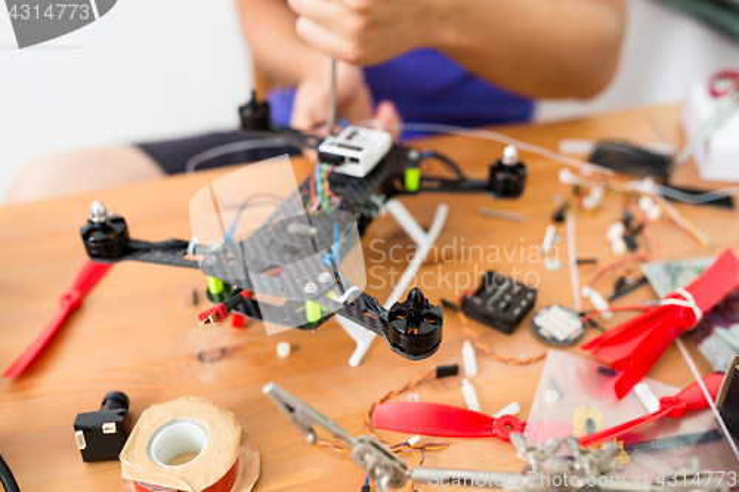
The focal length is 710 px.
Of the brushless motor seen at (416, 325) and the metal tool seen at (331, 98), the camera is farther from the metal tool.
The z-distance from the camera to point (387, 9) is 44 centimetres.
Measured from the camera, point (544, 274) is 47 centimetres away.
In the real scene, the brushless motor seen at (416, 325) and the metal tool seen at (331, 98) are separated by 19 centimetres, point to point.
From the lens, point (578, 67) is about 59 centimetres away.
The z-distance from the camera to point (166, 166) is 63 centimetres.
